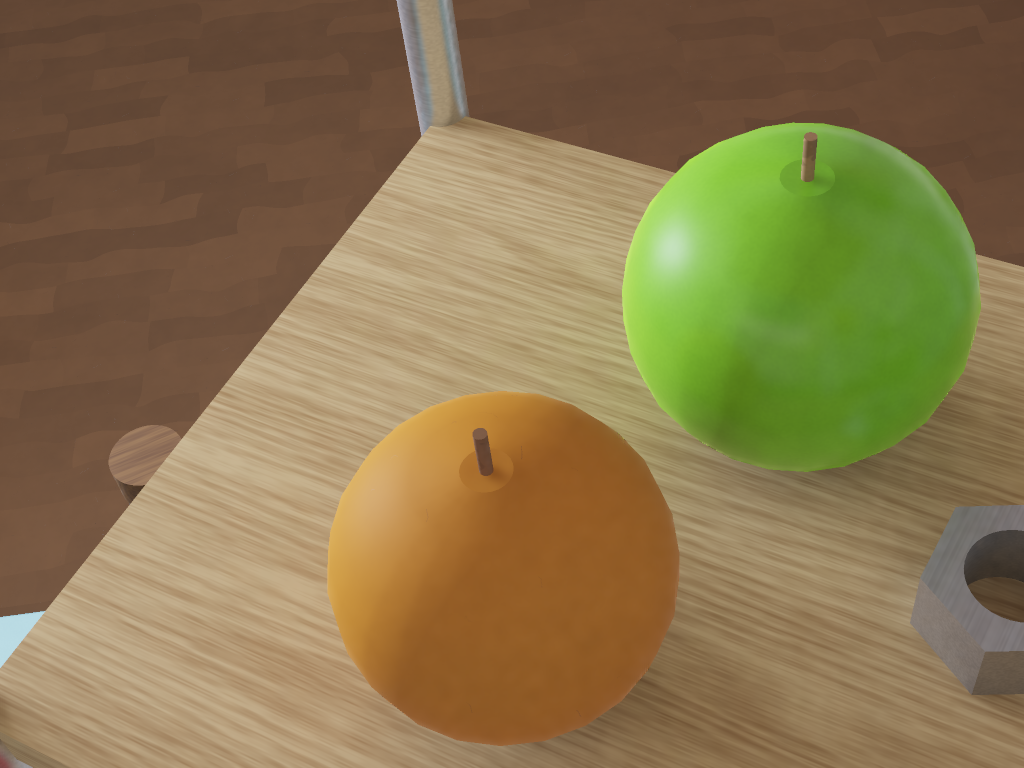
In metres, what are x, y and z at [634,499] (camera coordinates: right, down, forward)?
(0.021, 0.020, 0.254)

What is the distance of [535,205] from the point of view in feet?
1.236

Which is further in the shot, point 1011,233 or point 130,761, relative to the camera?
point 1011,233

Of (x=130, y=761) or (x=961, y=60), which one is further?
(x=961, y=60)

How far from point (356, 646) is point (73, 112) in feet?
8.649

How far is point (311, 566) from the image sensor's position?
31.2 centimetres

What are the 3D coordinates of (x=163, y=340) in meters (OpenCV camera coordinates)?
(-0.554, -0.069, 2.318)

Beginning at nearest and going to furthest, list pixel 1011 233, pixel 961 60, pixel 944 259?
pixel 944 259
pixel 1011 233
pixel 961 60

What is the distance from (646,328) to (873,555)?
68mm

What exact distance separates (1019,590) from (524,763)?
10.5 centimetres

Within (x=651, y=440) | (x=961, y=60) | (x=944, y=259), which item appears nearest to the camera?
(x=944, y=259)

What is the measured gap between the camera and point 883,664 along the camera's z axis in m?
0.285

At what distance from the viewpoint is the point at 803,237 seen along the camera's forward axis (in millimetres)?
270

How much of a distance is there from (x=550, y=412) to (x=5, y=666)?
13.1 centimetres

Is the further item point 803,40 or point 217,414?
point 803,40

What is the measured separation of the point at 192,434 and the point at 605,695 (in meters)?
0.130

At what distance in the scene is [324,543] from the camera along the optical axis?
1.035 ft

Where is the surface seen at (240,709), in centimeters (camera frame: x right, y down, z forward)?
(-5.4, 6.5, 29.2)

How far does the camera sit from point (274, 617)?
0.305 metres

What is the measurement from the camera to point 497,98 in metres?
2.623

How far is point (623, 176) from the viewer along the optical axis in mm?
380

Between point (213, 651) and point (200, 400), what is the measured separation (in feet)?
6.477

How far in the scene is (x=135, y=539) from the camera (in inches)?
12.63
